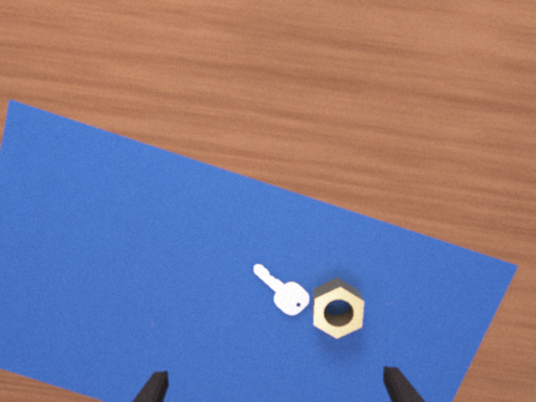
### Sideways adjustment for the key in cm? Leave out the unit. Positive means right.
+0.9

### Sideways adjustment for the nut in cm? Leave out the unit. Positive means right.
+4.9

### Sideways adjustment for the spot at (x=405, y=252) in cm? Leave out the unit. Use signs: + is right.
+9.1

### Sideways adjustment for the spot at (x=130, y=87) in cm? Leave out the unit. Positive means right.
-9.2

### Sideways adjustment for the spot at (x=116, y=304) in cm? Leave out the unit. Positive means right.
-11.3

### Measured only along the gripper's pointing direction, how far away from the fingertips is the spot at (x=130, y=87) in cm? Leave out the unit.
16.7

